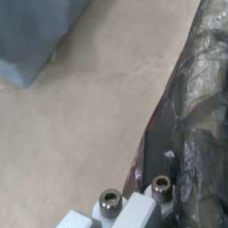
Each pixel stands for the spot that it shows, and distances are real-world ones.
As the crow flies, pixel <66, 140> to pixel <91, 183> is 98mm.
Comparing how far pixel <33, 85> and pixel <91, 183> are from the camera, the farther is pixel <33, 85>.
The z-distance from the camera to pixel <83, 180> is 528mm.
